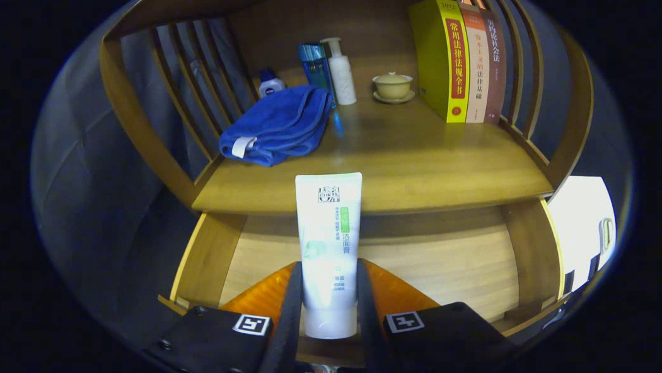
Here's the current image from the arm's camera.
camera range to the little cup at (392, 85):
0.39 metres.
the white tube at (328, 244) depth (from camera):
0.12 metres.
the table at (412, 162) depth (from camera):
0.28 metres.
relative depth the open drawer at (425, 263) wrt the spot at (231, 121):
-0.13 metres.
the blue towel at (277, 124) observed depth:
0.33 metres.
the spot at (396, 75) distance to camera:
0.40 metres.
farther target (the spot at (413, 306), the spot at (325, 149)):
The spot at (325, 149).
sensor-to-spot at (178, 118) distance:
0.30 metres.
